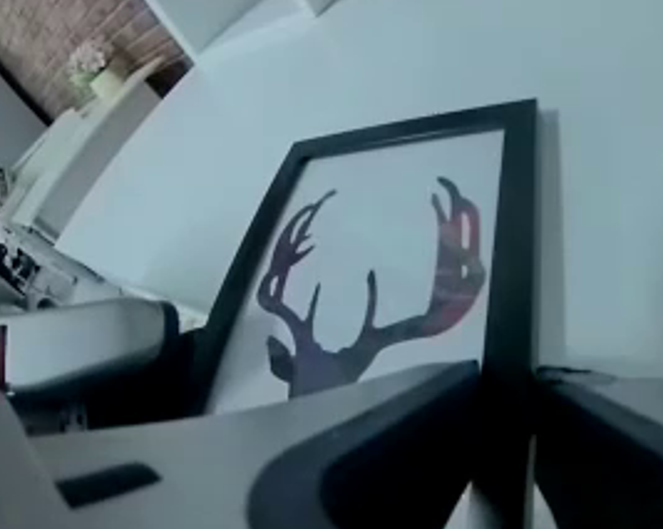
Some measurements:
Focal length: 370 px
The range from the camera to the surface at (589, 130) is 14.2 cm.
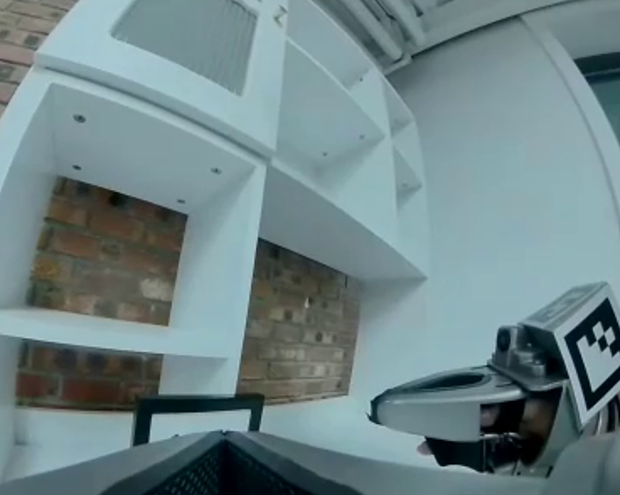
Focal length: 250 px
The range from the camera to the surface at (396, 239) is 65.8 cm.
